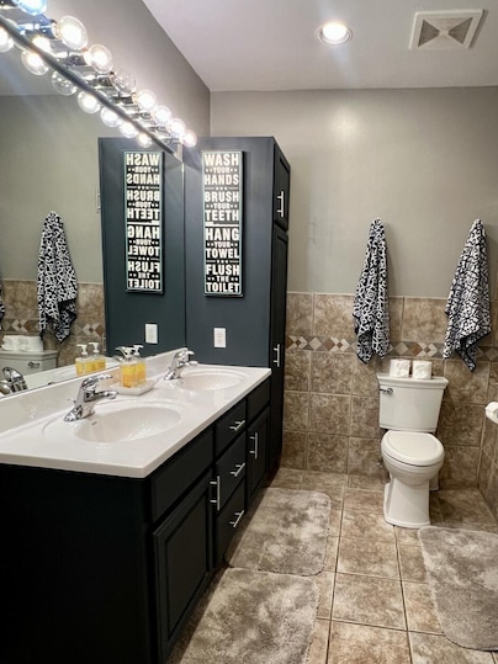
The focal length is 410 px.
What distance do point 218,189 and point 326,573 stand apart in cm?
220

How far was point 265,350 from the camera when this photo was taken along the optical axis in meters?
2.56

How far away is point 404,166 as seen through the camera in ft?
8.90

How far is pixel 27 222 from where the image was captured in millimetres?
1616

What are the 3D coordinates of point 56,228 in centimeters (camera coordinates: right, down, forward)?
(-71, -37, 175)

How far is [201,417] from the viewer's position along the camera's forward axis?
1554 millimetres

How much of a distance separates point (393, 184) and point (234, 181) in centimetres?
105

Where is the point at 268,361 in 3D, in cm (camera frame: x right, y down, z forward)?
(14, 20, 259)

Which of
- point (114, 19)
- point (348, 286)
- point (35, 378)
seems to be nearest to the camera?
point (35, 378)

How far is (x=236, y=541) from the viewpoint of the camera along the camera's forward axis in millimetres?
2165

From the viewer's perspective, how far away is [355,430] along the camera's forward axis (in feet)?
9.40

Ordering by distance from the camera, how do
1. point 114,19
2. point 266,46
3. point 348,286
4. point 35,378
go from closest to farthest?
point 35,378, point 114,19, point 266,46, point 348,286

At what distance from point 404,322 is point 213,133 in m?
1.82

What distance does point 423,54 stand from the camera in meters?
2.31

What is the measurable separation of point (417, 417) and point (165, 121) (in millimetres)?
2186

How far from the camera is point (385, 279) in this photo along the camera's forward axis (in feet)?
8.81

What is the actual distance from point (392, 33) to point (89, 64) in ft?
4.83

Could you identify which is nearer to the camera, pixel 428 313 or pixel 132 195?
pixel 132 195

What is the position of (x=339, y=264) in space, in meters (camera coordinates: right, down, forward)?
(0.64, -0.45, 2.86)

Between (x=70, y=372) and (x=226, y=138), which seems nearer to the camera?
(x=70, y=372)

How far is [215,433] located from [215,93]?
2.37 metres

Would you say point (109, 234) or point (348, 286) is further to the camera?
point (348, 286)

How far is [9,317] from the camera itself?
59.4 inches
